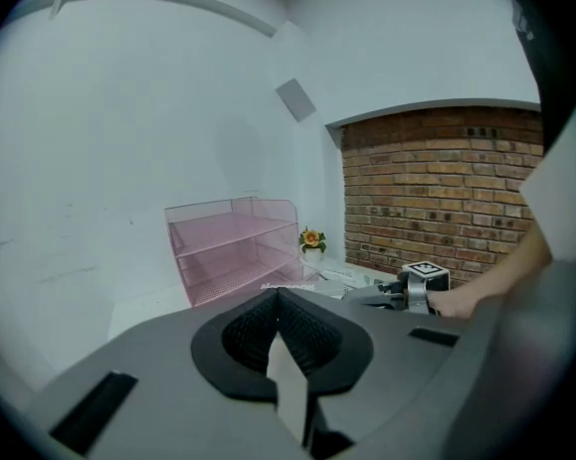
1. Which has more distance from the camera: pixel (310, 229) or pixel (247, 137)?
Pixel (310, 229)
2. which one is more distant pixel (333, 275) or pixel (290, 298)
Pixel (333, 275)
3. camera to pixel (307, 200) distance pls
About 83.3 cm
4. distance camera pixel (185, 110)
About 36.0 cm
